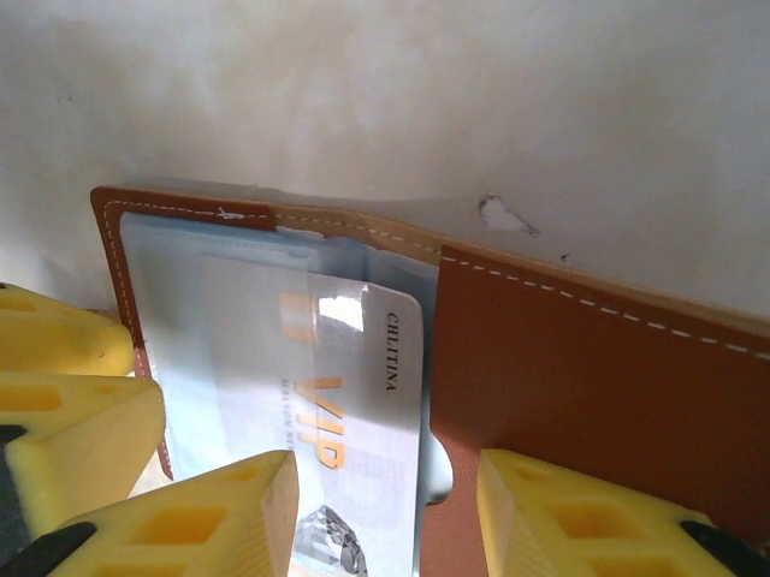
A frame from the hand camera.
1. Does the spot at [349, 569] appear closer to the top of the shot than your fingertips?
no
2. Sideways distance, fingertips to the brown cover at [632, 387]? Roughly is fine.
right 4 cm
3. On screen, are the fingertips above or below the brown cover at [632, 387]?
below
